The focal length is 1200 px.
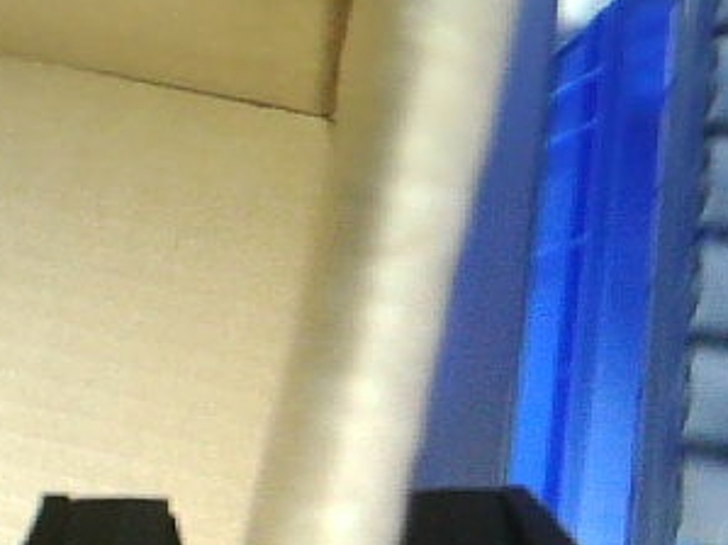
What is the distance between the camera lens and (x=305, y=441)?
0.09 meters

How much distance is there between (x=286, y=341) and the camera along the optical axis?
304 millimetres

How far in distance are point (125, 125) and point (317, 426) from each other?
23.3 centimetres

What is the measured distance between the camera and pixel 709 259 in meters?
0.41

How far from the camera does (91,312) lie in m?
0.30

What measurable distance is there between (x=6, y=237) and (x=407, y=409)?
236 millimetres

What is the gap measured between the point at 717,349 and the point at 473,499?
308 mm

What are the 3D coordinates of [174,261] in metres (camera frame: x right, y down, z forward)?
(-0.049, -0.003, 0.305)

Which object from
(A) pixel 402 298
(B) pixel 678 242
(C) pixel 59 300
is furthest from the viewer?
(B) pixel 678 242

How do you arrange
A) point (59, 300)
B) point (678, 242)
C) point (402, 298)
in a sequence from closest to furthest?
point (402, 298) < point (59, 300) < point (678, 242)

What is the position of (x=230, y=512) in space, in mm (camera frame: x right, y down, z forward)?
(-33, 59, 296)

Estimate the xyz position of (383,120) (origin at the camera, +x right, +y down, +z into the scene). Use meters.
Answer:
(0.001, -0.011, 0.090)

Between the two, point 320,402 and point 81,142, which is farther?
point 81,142

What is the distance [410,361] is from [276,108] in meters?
0.23

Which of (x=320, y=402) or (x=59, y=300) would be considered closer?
(x=320, y=402)

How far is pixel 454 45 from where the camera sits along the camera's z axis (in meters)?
0.09

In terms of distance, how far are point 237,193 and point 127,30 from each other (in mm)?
54

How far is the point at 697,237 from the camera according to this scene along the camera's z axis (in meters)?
0.41

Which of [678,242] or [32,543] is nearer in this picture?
[32,543]

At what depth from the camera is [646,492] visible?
392 mm

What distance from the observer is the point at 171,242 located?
0.30 meters

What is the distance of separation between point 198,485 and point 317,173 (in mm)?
84

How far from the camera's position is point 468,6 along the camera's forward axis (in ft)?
0.29
